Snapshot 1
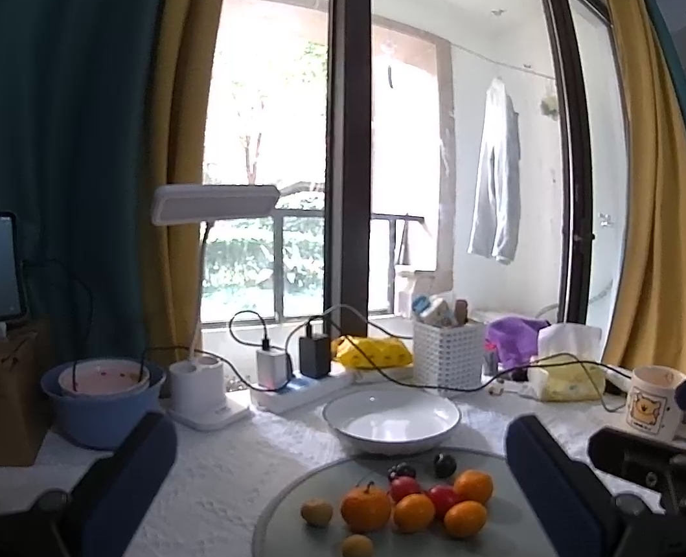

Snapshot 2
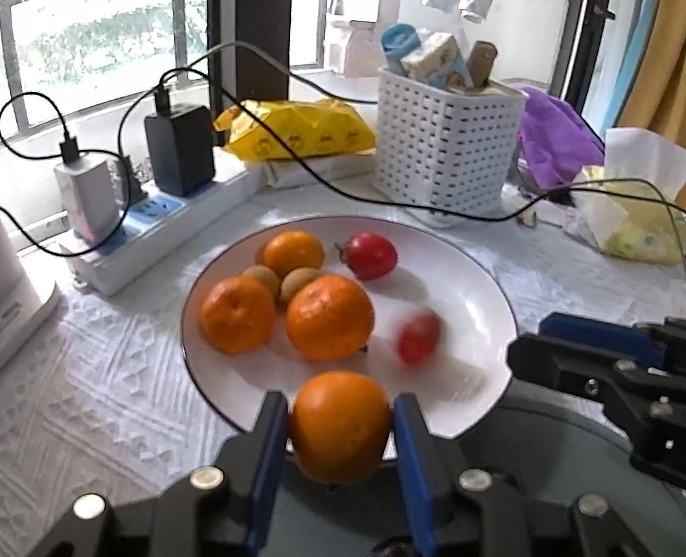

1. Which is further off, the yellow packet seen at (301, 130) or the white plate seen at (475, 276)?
the yellow packet
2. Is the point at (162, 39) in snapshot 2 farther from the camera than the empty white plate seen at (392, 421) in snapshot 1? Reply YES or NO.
YES
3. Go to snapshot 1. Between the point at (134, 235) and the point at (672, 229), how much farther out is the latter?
420 mm
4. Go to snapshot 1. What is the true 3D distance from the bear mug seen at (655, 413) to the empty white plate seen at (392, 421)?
368 mm
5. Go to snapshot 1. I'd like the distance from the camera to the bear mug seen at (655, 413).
377 mm
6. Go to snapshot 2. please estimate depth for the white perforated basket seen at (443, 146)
276 mm
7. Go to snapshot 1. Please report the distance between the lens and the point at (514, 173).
1666 mm
